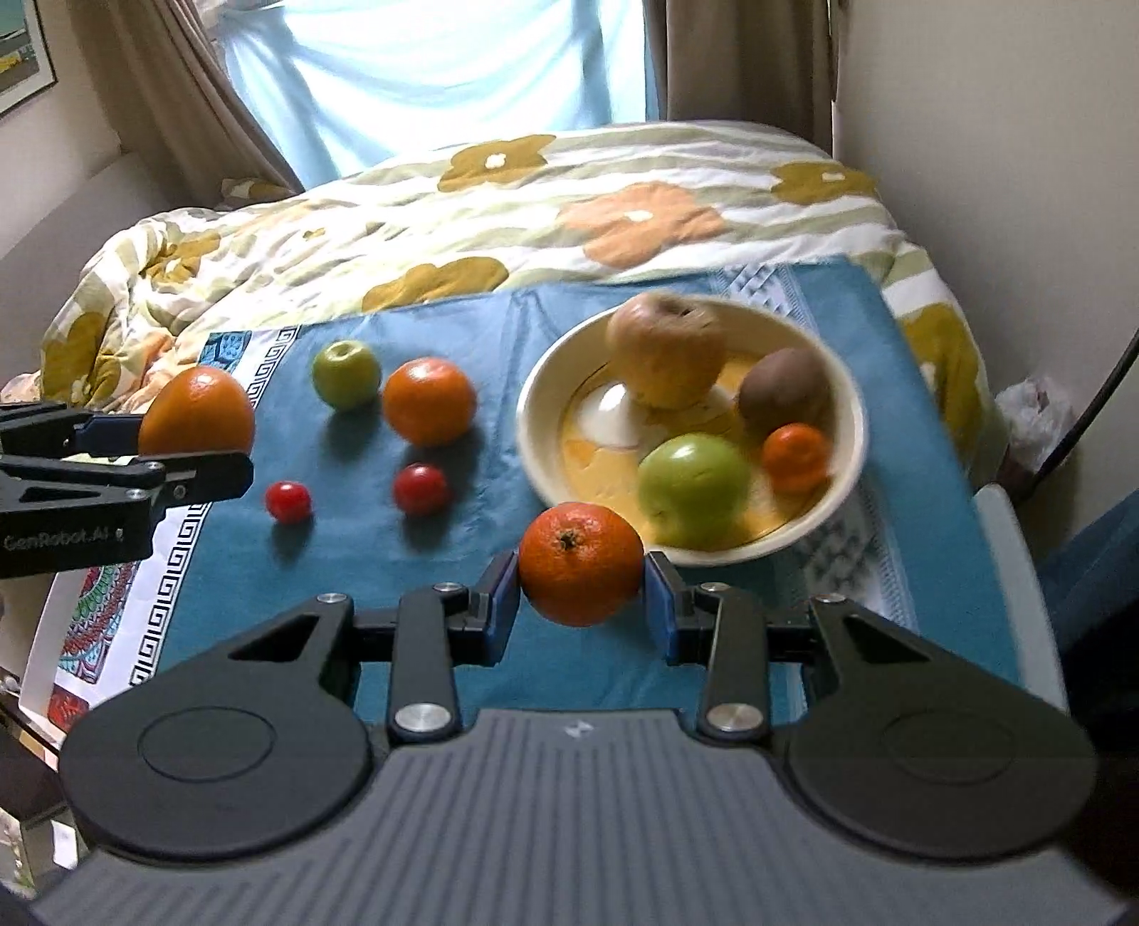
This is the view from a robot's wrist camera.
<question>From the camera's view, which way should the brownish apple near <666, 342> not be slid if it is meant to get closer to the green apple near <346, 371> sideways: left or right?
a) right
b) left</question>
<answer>a</answer>
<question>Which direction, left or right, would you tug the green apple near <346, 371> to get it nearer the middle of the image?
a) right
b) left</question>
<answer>a</answer>
